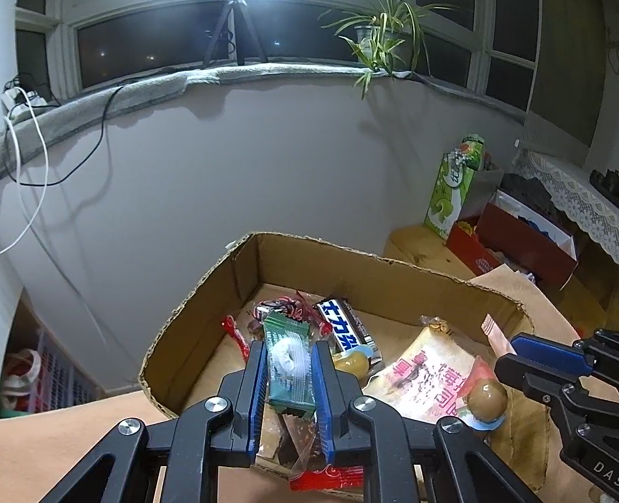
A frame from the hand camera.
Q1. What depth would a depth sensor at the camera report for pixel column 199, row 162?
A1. Approximately 47 centimeters

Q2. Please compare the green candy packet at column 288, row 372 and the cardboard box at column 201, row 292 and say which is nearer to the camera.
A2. The green candy packet

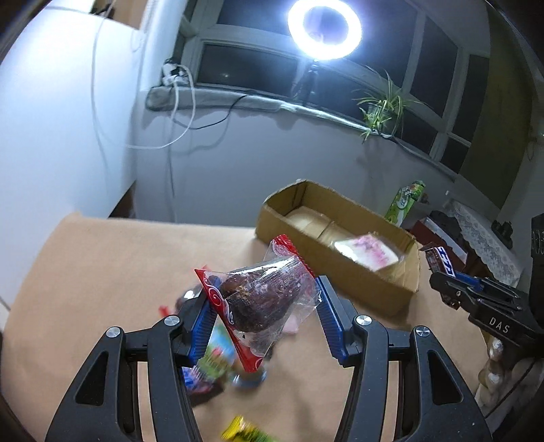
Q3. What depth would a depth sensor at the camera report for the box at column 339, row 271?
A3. Approximately 26 centimeters

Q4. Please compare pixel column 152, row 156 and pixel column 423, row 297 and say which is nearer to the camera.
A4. Pixel column 423, row 297

